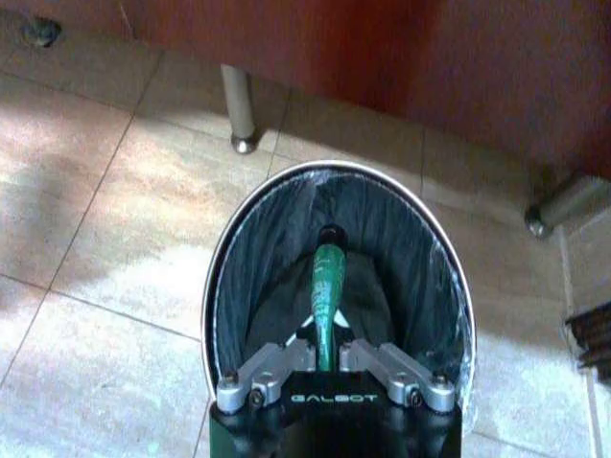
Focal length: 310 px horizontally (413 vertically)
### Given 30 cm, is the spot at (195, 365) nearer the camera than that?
No.

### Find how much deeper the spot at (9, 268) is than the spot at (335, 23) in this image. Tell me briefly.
It's 15.7 cm deeper.

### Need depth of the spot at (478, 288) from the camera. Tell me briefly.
I'd estimate 56.6 cm.

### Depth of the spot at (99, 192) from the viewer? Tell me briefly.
Roughly 58.8 cm from the viewpoint.

